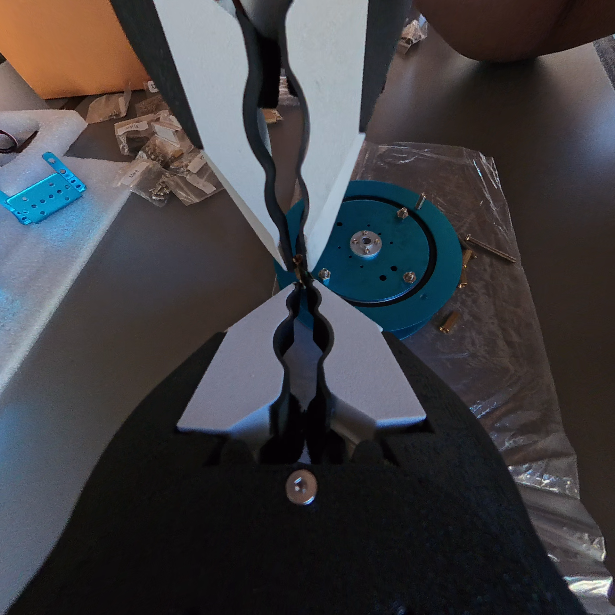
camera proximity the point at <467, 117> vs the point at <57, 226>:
the point at <57, 226>
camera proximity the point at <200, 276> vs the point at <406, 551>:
the point at <406, 551>
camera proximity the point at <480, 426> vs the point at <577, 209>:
the point at <480, 426>
